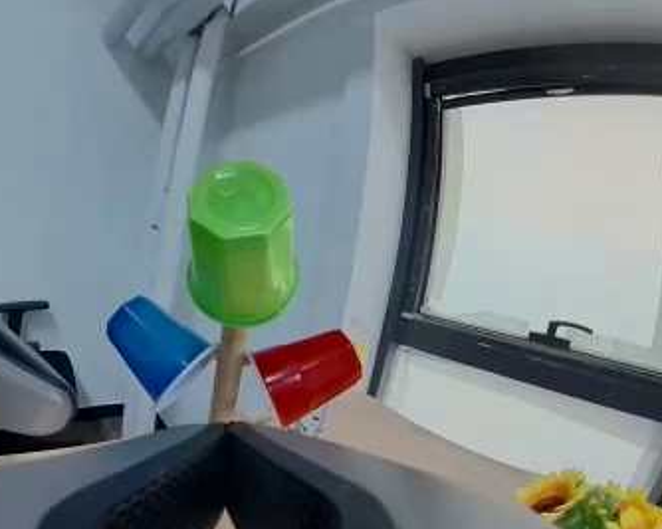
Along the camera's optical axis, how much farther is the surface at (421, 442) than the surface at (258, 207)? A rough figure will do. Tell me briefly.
Just about 0.43 metres.
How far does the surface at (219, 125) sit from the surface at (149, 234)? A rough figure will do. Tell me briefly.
Estimated: 0.60 metres.
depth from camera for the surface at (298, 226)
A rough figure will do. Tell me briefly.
Approximately 0.90 metres.
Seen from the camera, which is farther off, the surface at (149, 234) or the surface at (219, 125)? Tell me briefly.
Looks like the surface at (219, 125).
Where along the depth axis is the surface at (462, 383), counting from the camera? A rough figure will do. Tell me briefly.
Somewhere near 0.89 metres.
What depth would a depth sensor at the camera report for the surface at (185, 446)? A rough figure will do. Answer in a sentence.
Its depth is about 0.08 metres.
